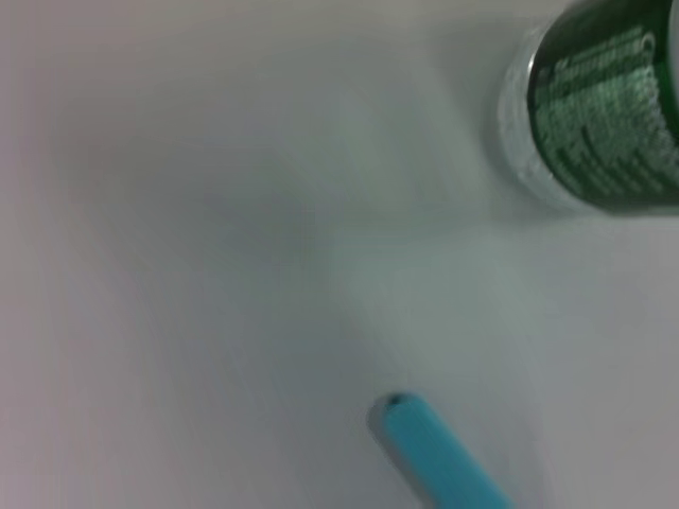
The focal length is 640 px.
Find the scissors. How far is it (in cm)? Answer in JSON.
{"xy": [440, 461], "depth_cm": 18.3}
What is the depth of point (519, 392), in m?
0.196
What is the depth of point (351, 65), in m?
0.184
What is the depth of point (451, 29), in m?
0.187
